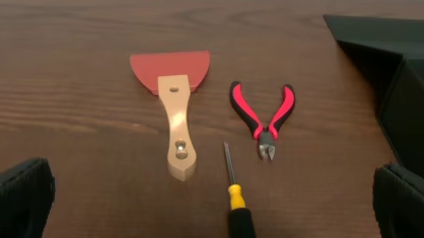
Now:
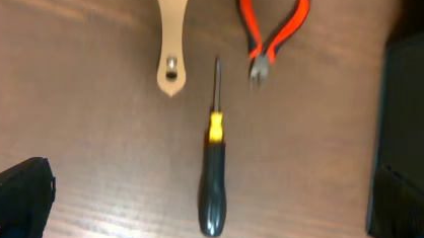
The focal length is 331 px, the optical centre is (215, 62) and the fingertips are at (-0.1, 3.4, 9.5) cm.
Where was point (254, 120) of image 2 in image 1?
[275, 191]
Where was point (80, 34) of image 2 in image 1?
[92, 142]
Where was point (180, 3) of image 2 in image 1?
[182, 104]
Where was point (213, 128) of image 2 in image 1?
[233, 197]
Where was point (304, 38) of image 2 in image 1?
[300, 120]
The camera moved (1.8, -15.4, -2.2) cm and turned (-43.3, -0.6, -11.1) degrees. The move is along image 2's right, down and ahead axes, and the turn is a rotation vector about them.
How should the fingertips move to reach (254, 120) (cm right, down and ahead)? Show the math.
Match in image 1: (275, 191)
Lens distortion: small
With the camera's turn undone = (275, 191) rotated by (43.3, 0.6, 11.1) degrees = (278, -60)
Disparity in y = -60 - 120 = -180 px
Pixels from centre = -60 - 62 = -122 px
Depth = (focal length * move down - pixels from centre * move ahead) / disparity = (331 * (-15.4) - (-122) * (-2.2)) / (-180) = (-5097.4 - 268.4) / (-180) = -5365.8 / (-180) = 29.8 cm
Right of the camera = (x - centre x) * depth / focal length = (254 - 215) * 29.8 / 331 = 3.5 cm
Down from the camera = (y - centre y) * depth / focal length = (120 - 62) * 29.8 / 331 = 5.2 cm
From the fingertips = (right, down, depth) - fingertips = (3.5, 5.2, 29.8) - (-0.1, 3.4, 9.5) = (3.6, 1.8, 20.3) cm
Between the fingers? no
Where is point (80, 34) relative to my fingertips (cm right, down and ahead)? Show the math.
Match in image 1: (92, 142)
Lens distortion: small
With the camera's turn undone = (92, 142) rotated by (43.3, 0.6, 11.1) degrees = (91, -156)
Disparity in y = -156 - 34 = -190 px
Pixels from centre = -156 - 62 = -218 px
Depth = (focal length * move down - pixels from centre * move ahead) / disparity = (331 * (-15.4) - (-218) * (-2.2)) / (-190) = (-5097.4 - 479.6) / (-190) = -5577 / (-190) = 29.4 cm
Right of the camera = (x - centre x) * depth / focal length = (80 - 215) * 29.4 / 331 = -12.0 cm
Down from the camera = (y - centre y) * depth / focal length = (34 - 62) * 29.4 / 331 = -2.5 cm
From the fingertips = (right, down, depth) - fingertips = (-12.0, -2.5, 29.4) - (-0.1, 3.4, 9.5) = (-11.9, -5.9, 19.9) cm
Between the fingers? no
